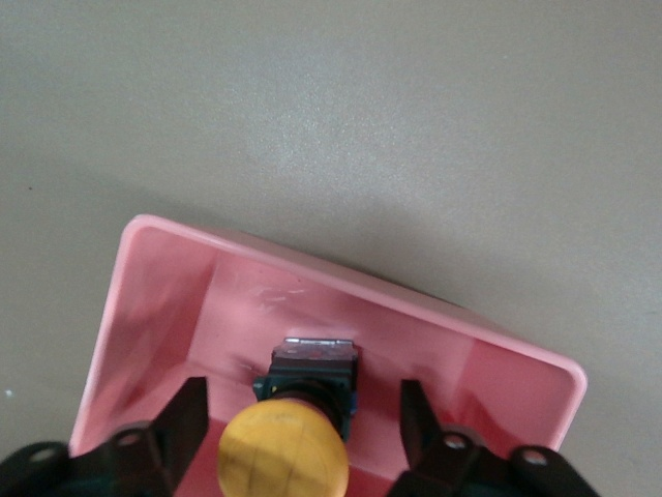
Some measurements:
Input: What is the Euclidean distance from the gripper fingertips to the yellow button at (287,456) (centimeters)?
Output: 5.3
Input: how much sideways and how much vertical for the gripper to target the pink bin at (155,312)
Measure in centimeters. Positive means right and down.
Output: -5.4, -3.9
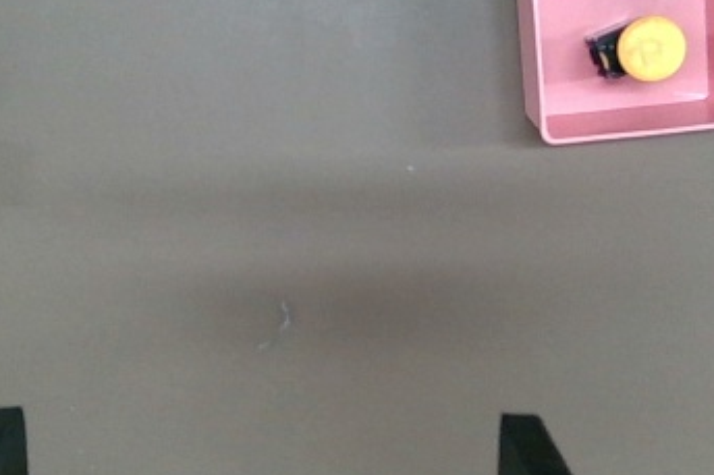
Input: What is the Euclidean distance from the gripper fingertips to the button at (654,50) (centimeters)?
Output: 38.9
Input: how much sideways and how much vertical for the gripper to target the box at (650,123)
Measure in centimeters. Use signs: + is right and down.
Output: 22.2, -3.1
